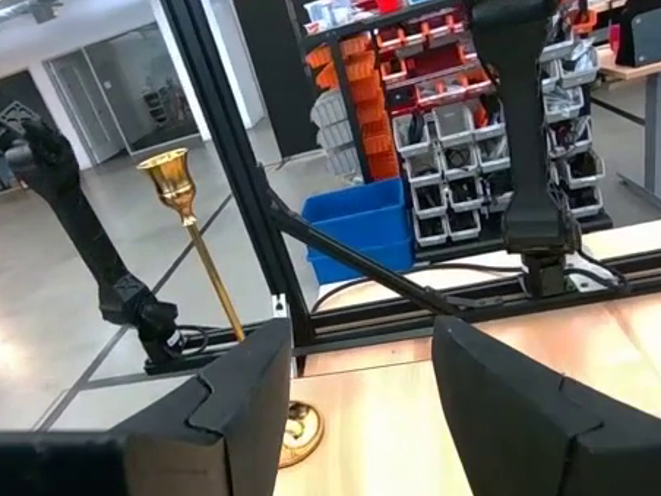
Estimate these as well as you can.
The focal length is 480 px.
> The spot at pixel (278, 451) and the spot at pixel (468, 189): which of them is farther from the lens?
the spot at pixel (468, 189)
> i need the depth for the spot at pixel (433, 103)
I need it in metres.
2.11 metres
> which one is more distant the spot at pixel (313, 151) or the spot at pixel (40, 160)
the spot at pixel (313, 151)
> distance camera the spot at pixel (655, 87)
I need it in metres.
2.18 metres
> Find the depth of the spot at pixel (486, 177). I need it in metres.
2.20 metres
